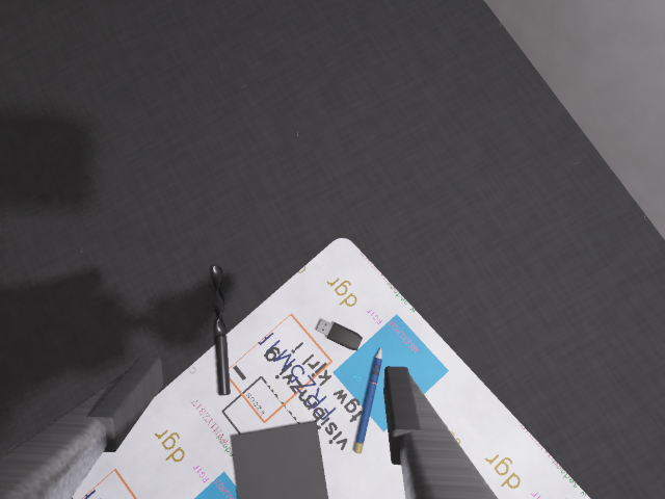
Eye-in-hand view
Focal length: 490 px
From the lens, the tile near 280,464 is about 43.1 cm away.
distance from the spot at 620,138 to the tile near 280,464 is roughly 66.5 cm
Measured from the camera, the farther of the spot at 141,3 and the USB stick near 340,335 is the spot at 141,3.
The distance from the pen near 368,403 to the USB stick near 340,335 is 6.6 cm.
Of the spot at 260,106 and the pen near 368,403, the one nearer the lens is the pen near 368,403.
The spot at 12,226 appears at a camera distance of 50.3 cm.
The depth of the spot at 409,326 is 45.9 cm.
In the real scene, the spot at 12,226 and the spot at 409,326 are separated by 41.6 cm, point to point.
